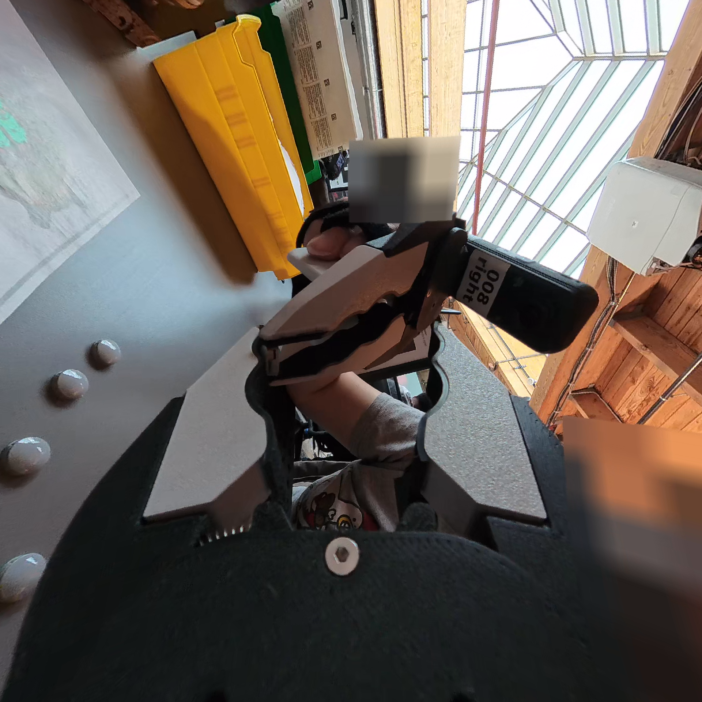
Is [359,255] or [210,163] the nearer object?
[359,255]

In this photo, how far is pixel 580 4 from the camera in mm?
4425

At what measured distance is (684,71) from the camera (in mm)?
1669

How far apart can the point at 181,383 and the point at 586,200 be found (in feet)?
21.992

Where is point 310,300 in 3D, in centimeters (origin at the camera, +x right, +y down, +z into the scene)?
(-1.6, -2.0, 11.6)

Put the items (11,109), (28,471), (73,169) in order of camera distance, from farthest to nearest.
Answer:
(73,169)
(11,109)
(28,471)

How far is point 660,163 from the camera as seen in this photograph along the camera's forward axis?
5.669 ft

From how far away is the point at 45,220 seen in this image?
0.164 meters

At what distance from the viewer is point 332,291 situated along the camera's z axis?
0.395ft

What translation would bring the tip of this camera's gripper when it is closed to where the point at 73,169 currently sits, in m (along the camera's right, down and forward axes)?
(-0.177, -0.101, 0.035)

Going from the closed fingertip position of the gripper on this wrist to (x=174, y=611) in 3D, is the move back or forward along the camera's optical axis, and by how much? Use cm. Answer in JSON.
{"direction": "back", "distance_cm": 10.8}

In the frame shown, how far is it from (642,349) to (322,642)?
368.7 cm

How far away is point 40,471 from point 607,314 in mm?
3745

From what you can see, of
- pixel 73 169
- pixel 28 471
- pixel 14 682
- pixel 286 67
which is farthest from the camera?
pixel 286 67

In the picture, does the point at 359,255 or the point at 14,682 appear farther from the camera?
the point at 359,255

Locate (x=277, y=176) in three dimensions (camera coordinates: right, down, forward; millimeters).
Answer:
(-98, -231, 391)

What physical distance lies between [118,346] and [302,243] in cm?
13.8

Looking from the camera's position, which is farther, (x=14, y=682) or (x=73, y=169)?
(x=73, y=169)

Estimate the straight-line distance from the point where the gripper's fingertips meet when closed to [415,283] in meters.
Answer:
0.055

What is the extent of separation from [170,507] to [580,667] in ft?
0.237

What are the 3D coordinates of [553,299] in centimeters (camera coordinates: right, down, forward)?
(11.5, -2.9, 16.7)

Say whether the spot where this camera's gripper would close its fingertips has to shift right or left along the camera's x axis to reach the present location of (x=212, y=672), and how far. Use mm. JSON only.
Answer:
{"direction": "left", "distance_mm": 18}

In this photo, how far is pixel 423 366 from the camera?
67.2 cm

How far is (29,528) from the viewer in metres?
0.128

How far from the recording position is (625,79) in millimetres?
4238

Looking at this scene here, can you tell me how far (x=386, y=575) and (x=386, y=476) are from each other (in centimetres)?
39.9

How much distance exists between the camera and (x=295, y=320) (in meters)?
0.114
